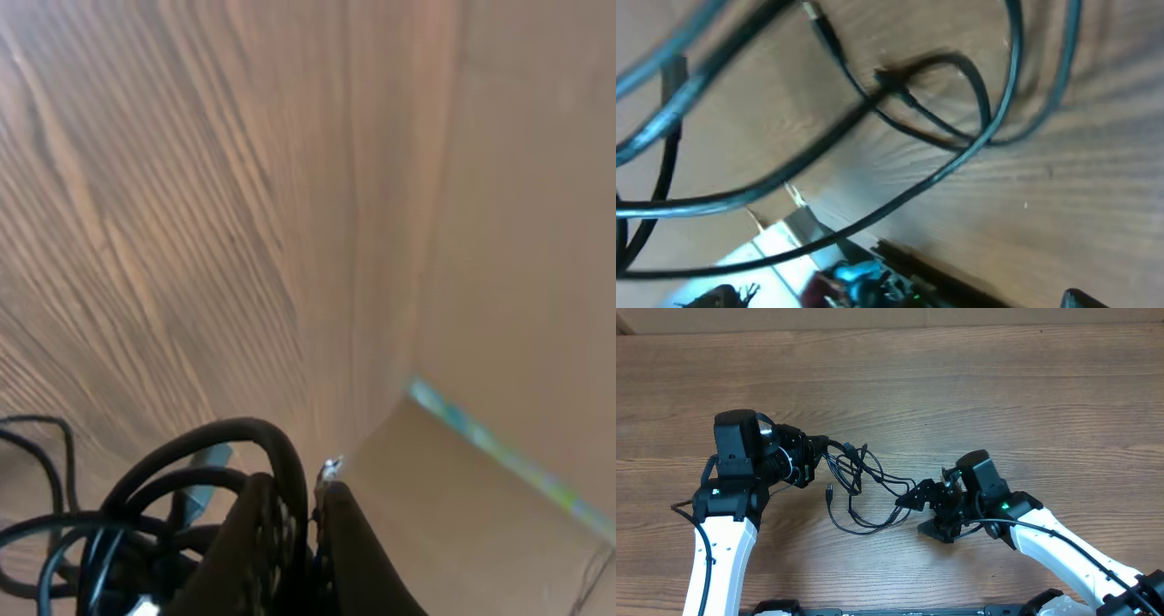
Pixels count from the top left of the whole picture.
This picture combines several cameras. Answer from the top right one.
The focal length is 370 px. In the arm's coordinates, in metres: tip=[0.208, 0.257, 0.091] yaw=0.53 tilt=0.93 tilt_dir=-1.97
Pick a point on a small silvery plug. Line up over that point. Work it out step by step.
Small silvery plug: at (816, 14)
Where the gripper would land: (1110, 111)
Error right in the image ≈ -0.203 m
Error up in the image ≈ -0.047 m (measured parallel to the ground, though from here the point appears above the landing spot)
Image right, in the arm's axes = (cos(yaw), sin(yaw)) = (cos(0.53), sin(0.53)) = (0.863, 0.506)
Image up, in the arm's axes = (-sin(yaw), cos(yaw)) = (-0.506, 0.863)
Move = error right * image right + error up * image up = -0.203 * (0.863, 0.506) + (-0.047) * (-0.506, 0.863) = (-0.151, -0.143) m
Target = tip + move = (0.208, 0.257) + (-0.151, -0.143) = (0.057, 0.114) m
Distance to move = sqrt((-0.151)^2 + (-0.143)^2) = 0.208 m
Lined up before the move (within 0.02 m)? 0.208 >= 0.02, so no
